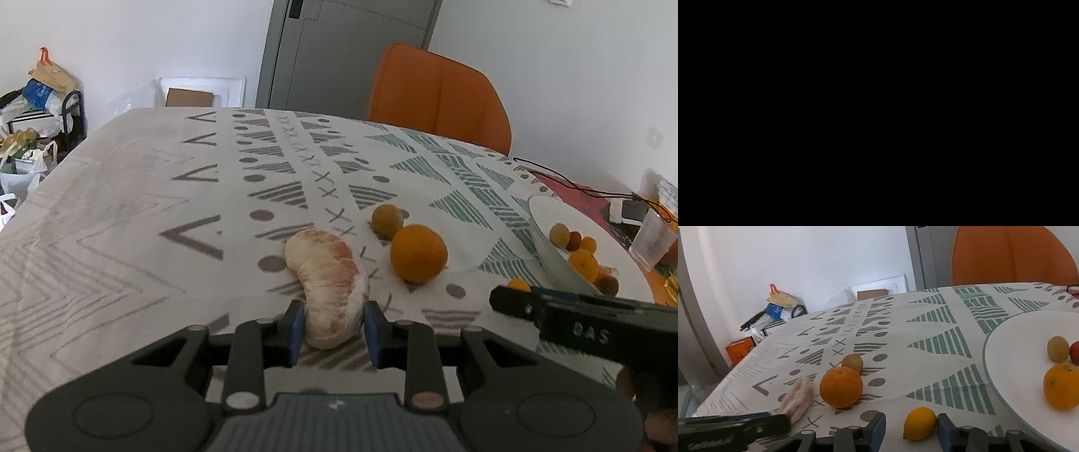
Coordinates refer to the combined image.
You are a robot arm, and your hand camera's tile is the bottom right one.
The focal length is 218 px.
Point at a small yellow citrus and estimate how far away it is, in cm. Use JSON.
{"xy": [920, 423], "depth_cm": 15.1}
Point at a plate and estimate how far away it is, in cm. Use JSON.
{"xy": [1014, 354], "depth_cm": 19.2}
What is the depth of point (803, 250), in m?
1.47
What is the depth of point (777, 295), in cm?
158.5
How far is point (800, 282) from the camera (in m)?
1.62
